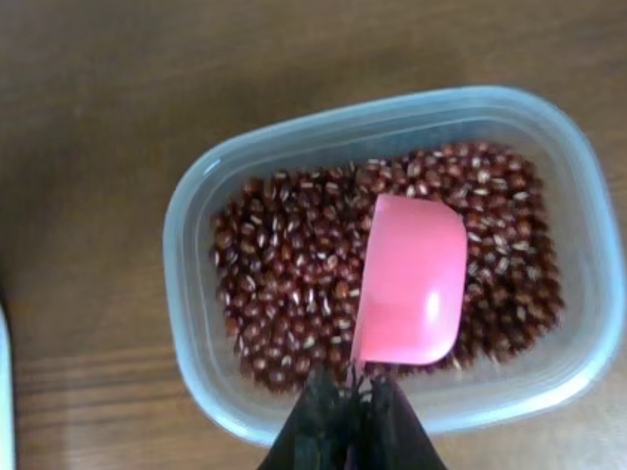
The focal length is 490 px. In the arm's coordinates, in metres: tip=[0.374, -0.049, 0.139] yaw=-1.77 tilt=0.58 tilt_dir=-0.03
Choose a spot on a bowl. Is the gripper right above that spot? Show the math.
Bowl: pixel (483, 396)
Going straight down, the gripper lands at: (396, 332)
Offset right in the picture ≈ 0.034 m
Offset up in the picture ≈ -0.017 m
Picture right, in the arm's axes = (cos(yaw), sin(yaw)) = (cos(-1.77), sin(-1.77)) = (-0.198, -0.980)
Picture up, in the arm's axes = (-sin(yaw), cos(yaw)) = (0.980, -0.198)
Move = offset right · picture right + offset up · picture up = 0.034 · (-0.198, -0.980) + (-0.017) · (0.980, -0.198) = (-0.023, -0.030) m
Goal = tip + move = (0.374, -0.049) + (-0.023, -0.030) = (0.351, -0.079) m
Length of the move = √((-0.023)² + (-0.030)²) = 0.038 m
Lined up (within 0.02 m)? 0.038 ≥ 0.02, so no
